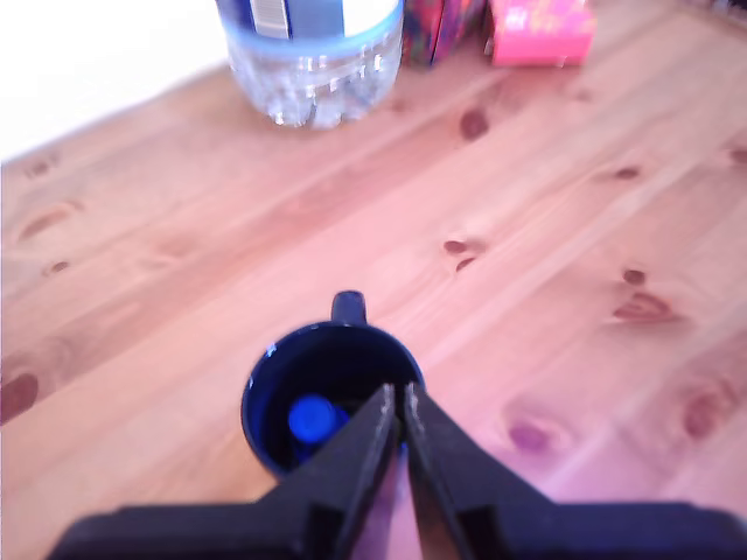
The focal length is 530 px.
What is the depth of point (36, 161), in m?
0.455
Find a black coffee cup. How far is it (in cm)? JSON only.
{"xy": [335, 361], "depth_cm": 27.7}
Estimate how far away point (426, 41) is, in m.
0.491
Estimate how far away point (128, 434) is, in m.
0.321
